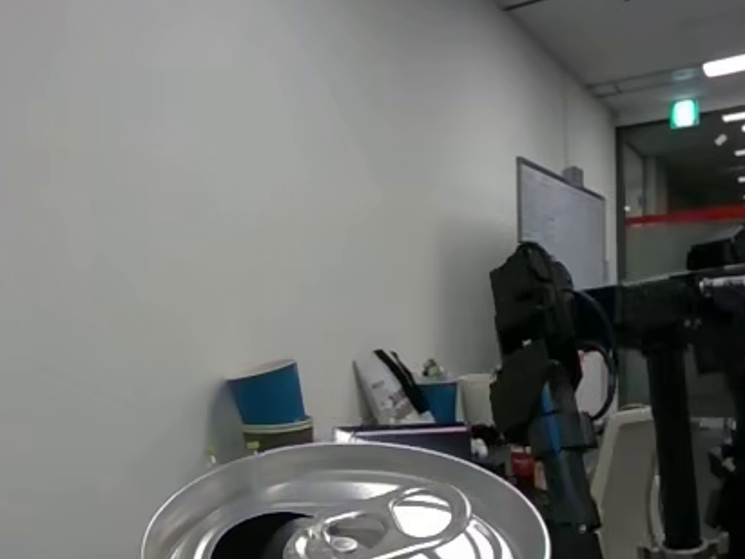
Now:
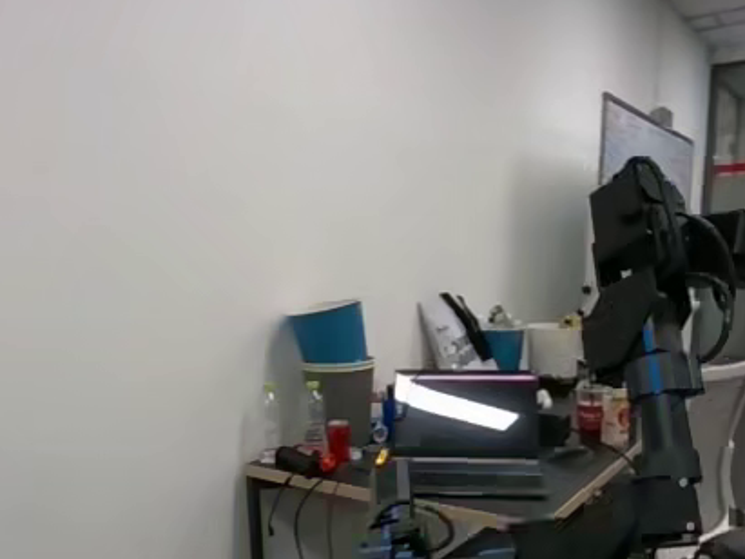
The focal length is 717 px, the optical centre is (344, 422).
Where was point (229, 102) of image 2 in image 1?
[161, 178]
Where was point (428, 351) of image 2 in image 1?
[366, 407]
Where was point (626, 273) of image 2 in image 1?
[526, 342]
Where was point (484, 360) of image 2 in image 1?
[421, 412]
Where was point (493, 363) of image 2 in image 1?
[429, 416]
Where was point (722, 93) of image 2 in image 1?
[627, 152]
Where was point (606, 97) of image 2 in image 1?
[519, 160]
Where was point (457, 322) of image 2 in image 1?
[392, 377]
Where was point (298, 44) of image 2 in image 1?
[225, 122]
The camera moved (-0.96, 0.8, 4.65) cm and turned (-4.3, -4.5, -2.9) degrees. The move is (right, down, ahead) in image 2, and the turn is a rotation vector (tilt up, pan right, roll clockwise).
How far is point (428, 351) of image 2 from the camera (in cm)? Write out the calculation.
Match in image 1: (366, 407)
Lens distortion: small
With the camera's turn undone = (366, 407) rotated by (4.3, 4.5, 2.9) degrees = (425, 355)
Parallax in y = 355 - 351 = 4 px, too small to triangulate
Depth by eye ≈ 253.3 cm
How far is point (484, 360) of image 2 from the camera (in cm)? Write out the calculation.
Match in image 1: (421, 412)
Lens distortion: small
With the camera's turn undone = (421, 412) rotated by (4.3, 4.5, 2.9) degrees = (481, 363)
Parallax in x = 481 - 484 = -3 px, too small to triangulate
Depth by eye ≈ 254.8 cm
